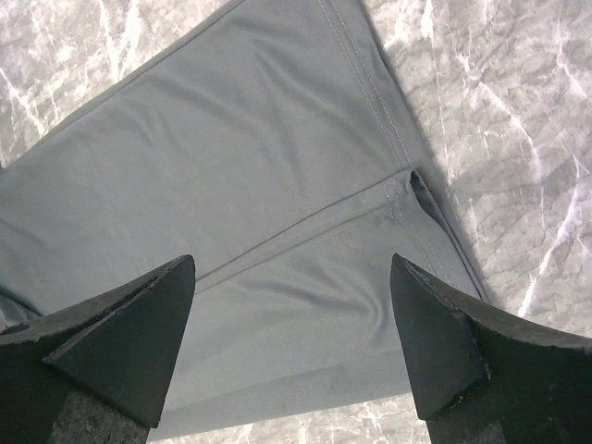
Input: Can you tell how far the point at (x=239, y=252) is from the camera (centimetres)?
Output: 28.1
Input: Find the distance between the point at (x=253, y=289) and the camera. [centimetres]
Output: 28.2
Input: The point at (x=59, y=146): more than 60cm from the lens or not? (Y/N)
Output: N.
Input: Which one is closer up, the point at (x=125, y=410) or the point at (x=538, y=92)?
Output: point at (x=125, y=410)
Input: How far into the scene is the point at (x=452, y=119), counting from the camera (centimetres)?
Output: 21.4
